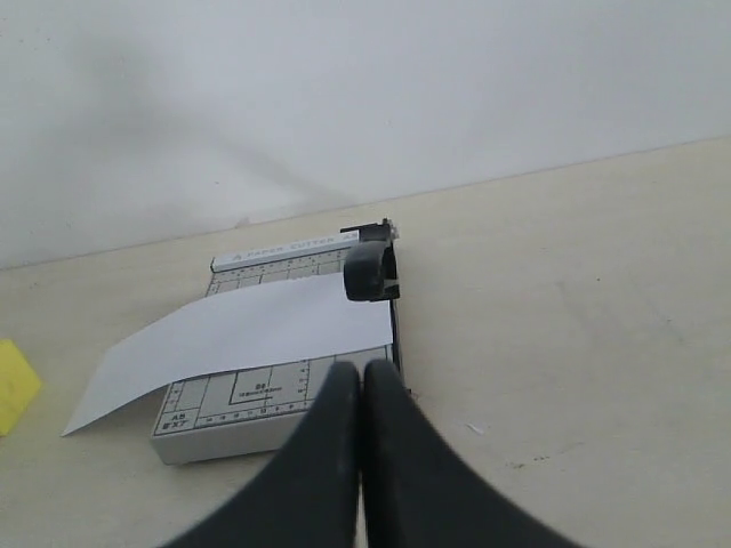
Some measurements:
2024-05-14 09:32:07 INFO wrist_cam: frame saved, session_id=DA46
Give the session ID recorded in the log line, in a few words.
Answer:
Session ID DA46
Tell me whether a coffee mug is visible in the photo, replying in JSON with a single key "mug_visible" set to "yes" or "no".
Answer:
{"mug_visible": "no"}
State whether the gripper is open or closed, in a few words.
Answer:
The gripper is closed.
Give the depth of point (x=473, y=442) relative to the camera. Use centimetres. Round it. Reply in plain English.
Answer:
The z-distance from the camera to point (x=473, y=442) is 39 cm.
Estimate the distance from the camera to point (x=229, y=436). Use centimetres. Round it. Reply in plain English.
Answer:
In this image, the depth of point (x=229, y=436) is roughly 40 cm.
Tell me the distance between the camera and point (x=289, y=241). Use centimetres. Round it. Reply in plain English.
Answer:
From the viewpoint of this photo, point (x=289, y=241) is 70 cm away.
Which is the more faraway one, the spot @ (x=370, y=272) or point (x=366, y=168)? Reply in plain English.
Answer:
From the camera's viewpoint, the farther of the spot @ (x=370, y=272) and point (x=366, y=168) is point (x=366, y=168).
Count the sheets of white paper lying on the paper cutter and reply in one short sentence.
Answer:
There is one sheet of white paper.
